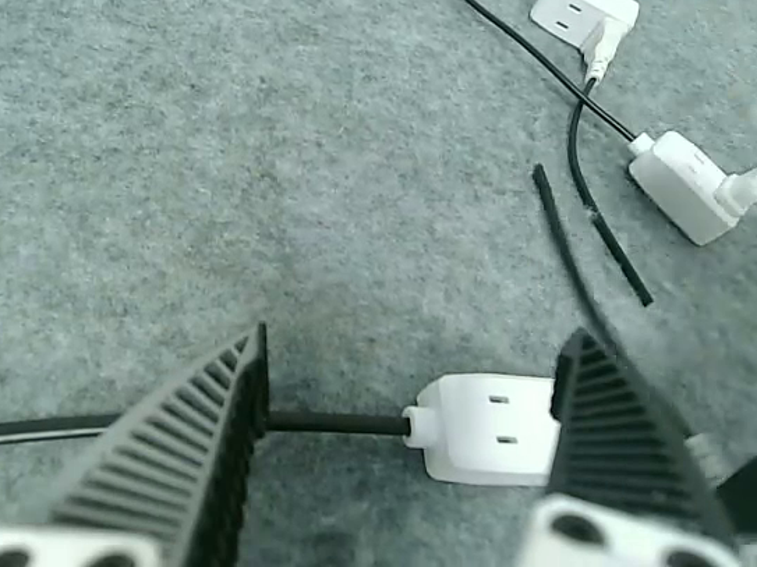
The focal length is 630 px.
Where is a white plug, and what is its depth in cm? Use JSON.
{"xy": [484, 428], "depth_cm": 18.8}
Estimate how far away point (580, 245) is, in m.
0.274
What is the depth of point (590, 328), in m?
0.250
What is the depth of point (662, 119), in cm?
35.3
